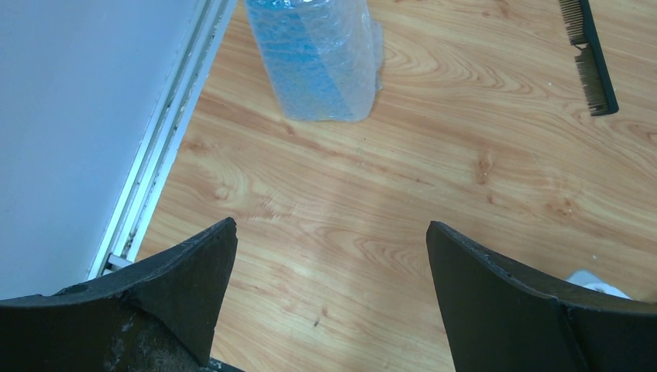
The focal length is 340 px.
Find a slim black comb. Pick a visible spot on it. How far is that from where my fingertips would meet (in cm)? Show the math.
Where the fingertips would meet: at (331, 228), depth: about 14.9 cm
Slim black comb: at (603, 88), depth: about 34.6 cm
Forward = object depth - fingertip depth = 34.6 - 14.9 = 19.7 cm
Right of the fingertips: about 28.2 cm
Down from the fingertips: about -12.2 cm
Distance = sqrt(forward^2 + right^2 + down^2) = sqrt(19.7^2 + 28.2^2 + (-12.2)^2) = 36.5 cm
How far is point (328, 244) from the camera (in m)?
0.354
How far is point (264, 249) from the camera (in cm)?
35.8
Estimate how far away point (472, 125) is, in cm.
35.4
